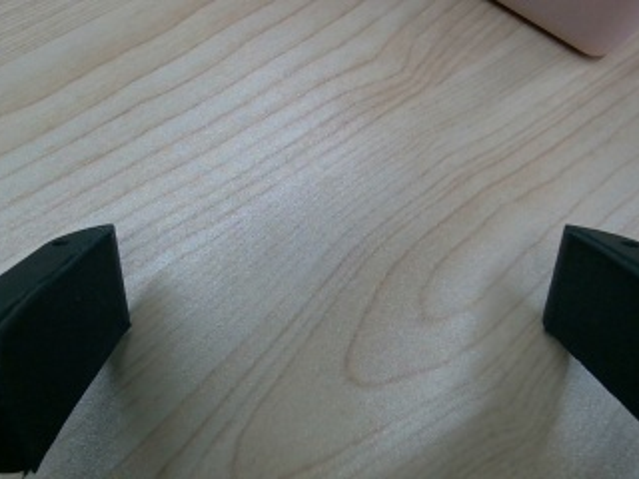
- spatial distance the basket at 588,22 to the spot at 168,336: 0.18 m.
- farther item, the spot at 168,336 vs the basket at 588,22: The basket at 588,22.
- the spot at 478,130 camera depth: 0.16 m.
- the spot at 132,274 camera depth: 0.13 m.
